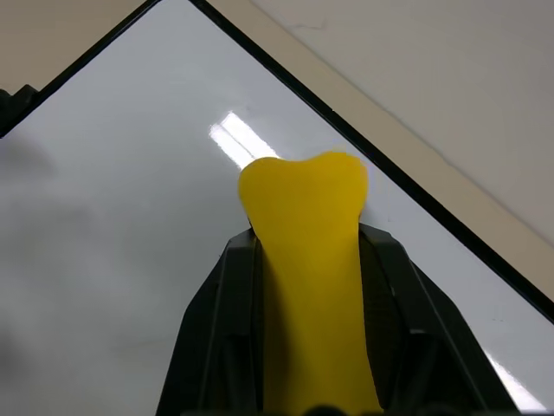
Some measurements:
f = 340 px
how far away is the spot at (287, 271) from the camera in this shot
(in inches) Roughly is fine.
3 in.
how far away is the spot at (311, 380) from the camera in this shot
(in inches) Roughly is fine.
3 in.
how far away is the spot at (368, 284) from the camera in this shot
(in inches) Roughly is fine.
3 in.
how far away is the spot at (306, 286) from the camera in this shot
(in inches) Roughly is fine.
3 in.
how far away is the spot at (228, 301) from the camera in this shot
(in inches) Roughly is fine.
3 in.
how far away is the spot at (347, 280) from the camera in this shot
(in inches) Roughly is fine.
3 in.
